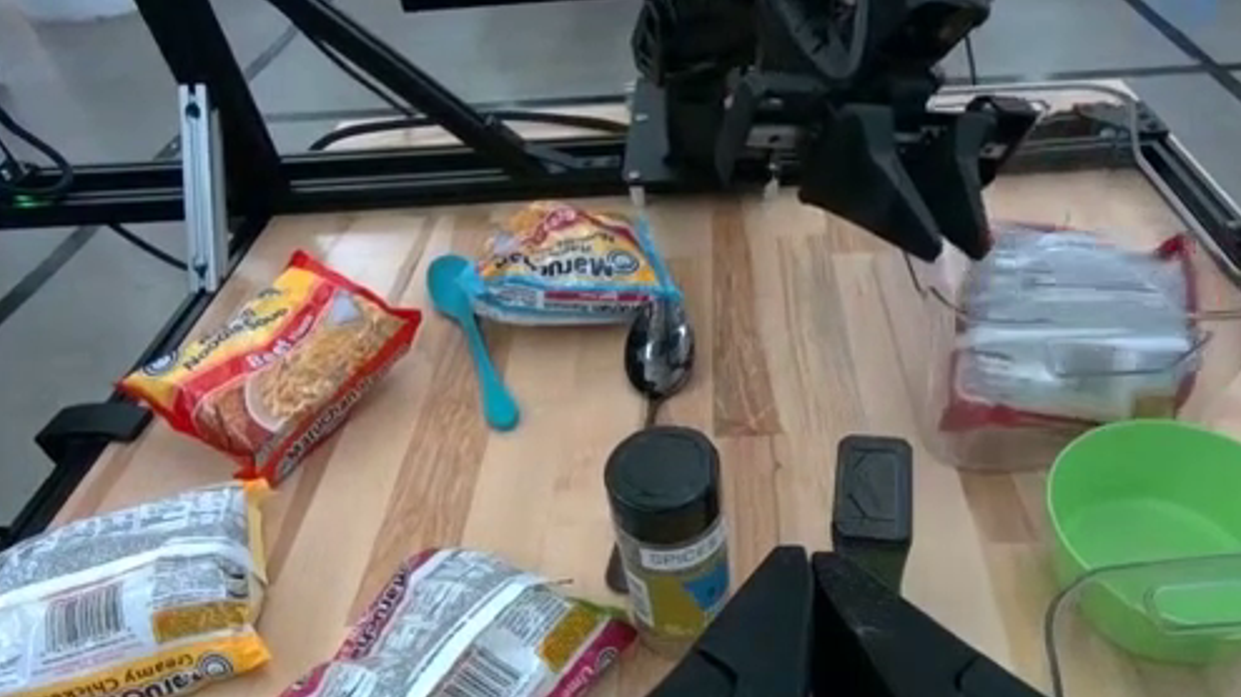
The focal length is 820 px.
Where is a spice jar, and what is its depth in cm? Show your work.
Position in the image: (665, 457)
Opposite edges: (618, 544), (723, 535)
Apparent size = sqrt((723 - 618)**2 + (544 - 535)**2) = 105 px
Real size ~ 4.1 cm
Depth = focal length * real size / apparent size = 820 * 4.1 / 105 = 32.0 cm
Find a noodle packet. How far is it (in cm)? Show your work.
Position in the image: (259, 387)
Opposite edges: (197, 437), (353, 281)
Apparent size = sqrt((353 - 197)**2 + (437 - 281)**2) = 221 px
Real size ~ 12.7 cm
Depth = focal length * real size / apparent size = 820 * 12.7 / 221 = 47.1 cm
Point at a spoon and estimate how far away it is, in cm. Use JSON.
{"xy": [447, 289], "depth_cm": 55.0}
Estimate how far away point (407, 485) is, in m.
0.450
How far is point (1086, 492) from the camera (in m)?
0.404
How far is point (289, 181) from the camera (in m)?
0.673
